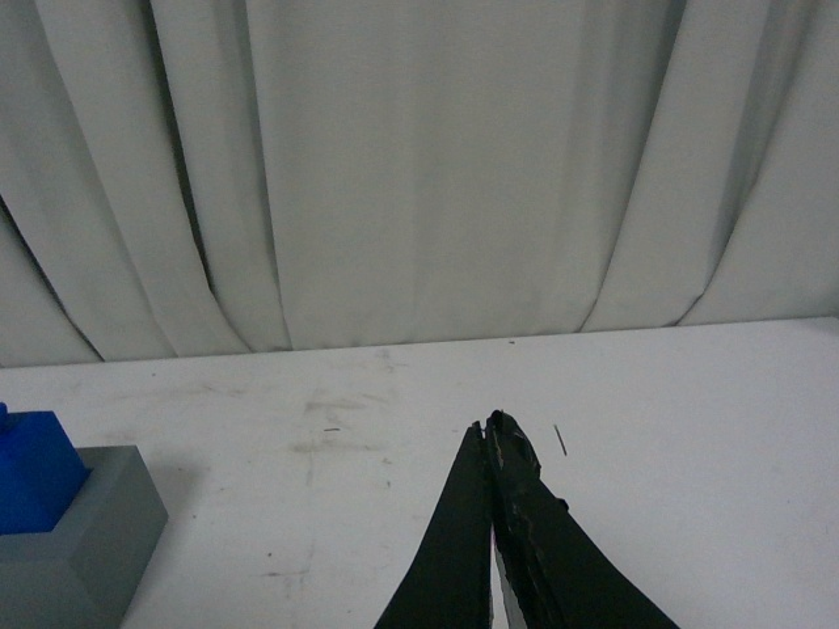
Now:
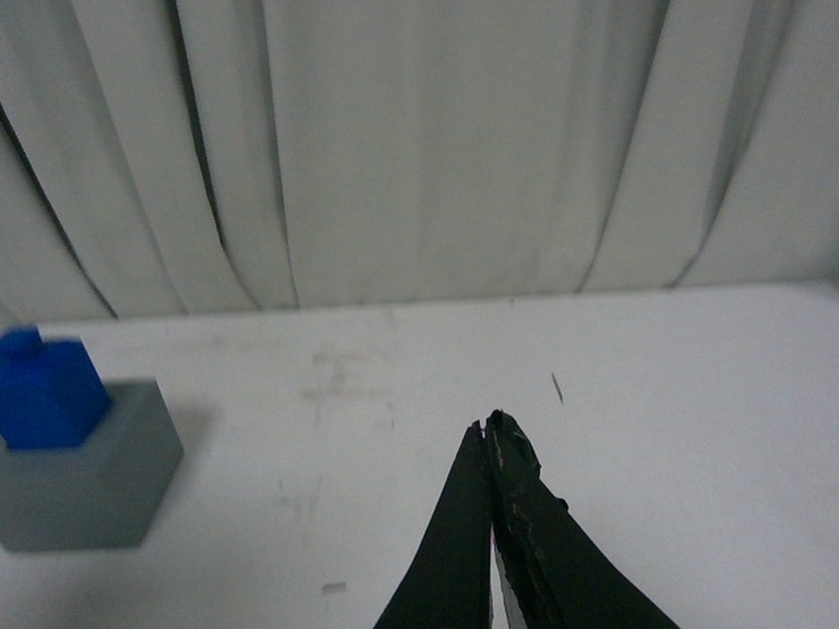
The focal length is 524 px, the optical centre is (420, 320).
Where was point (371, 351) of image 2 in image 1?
[366, 399]
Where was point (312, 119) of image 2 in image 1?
[303, 164]
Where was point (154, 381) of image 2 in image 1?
[134, 447]
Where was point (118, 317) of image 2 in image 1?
[105, 361]
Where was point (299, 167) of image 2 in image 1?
[290, 211]
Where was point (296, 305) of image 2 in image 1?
[289, 347]
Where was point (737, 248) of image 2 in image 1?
[743, 286]
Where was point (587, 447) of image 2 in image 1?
[594, 509]
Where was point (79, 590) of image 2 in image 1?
out of view
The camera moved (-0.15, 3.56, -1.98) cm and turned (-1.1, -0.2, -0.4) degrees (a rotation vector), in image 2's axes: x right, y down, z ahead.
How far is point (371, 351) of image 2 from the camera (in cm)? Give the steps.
Same point in image 1: (366, 399)
Lens distortion: small
Without the rotation = (366, 399) rotated by (1.1, 0.2, 0.4) degrees = (367, 388)
Shift in y = 388 - 351 = 37 px
Pixels from centre = 388 - 320 = 68 px
Depth = (focal length * move down - pixels from centre * move ahead) / shift = (524 * 3.56 - 68 * (-1.98)) / 37 = (1865.44 - (-134.64)) / 37 = 2000.08 / 37 = 54.1 cm
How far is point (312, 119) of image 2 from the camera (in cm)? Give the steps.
Same point in image 1: (303, 164)
Lens distortion: small
Without the rotation = (303, 164) rotated by (1.1, 0.2, 0.4) degrees = (305, 152)
Shift in y = 152 - 119 = 33 px
Pixels from centre = 152 - 320 = -168 px
Depth = (focal length * move down - pixels from centre * move ahead) / shift = (524 * 3.56 - (-168) * (-1.98)) / 33 = (1865.44 - 332.64) / 33 = 1532.8 / 33 = 46.4 cm
